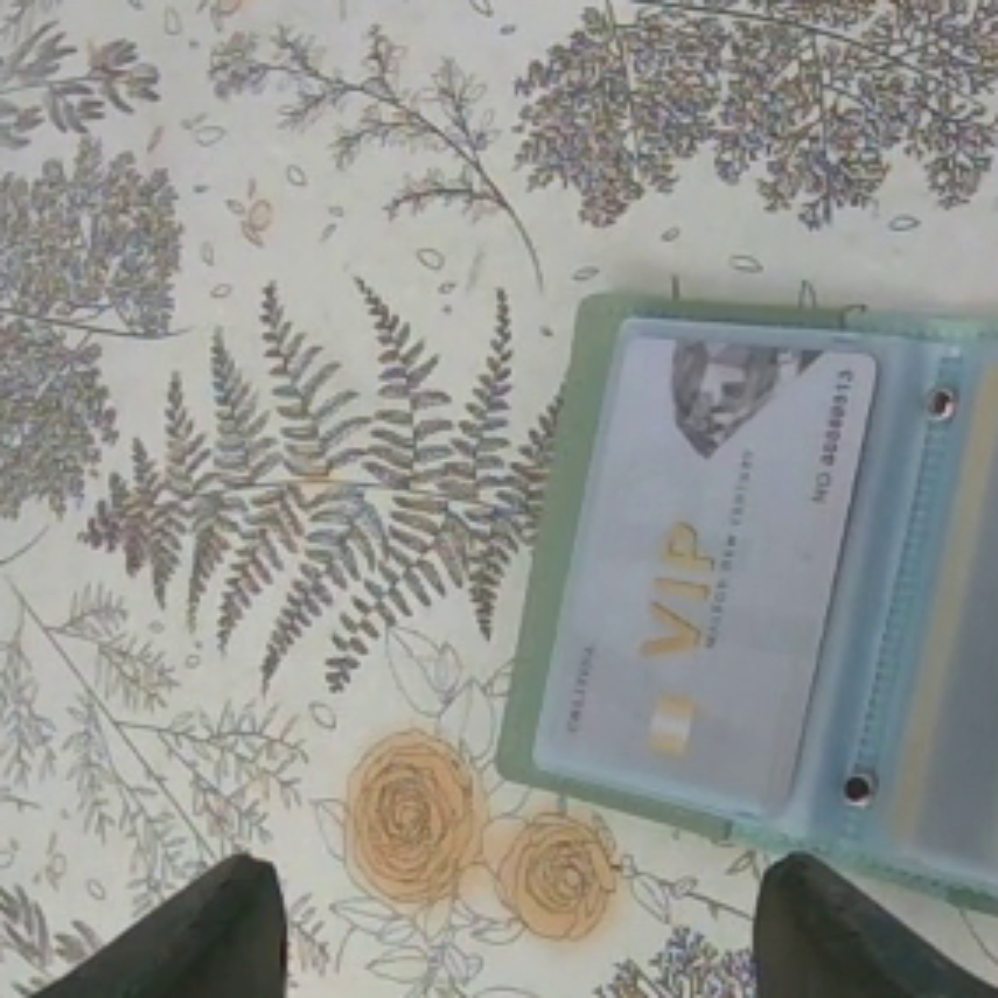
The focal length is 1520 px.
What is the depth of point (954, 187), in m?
0.281
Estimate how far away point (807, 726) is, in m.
0.281
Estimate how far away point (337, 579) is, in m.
0.359
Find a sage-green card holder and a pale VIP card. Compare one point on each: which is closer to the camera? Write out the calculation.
Sage-green card holder: pixel (978, 625), depth ≈ 26.3 cm
Pale VIP card: pixel (702, 579), depth ≈ 29.3 cm
Compare the depths: 26.3 < 29.3
Closer: sage-green card holder
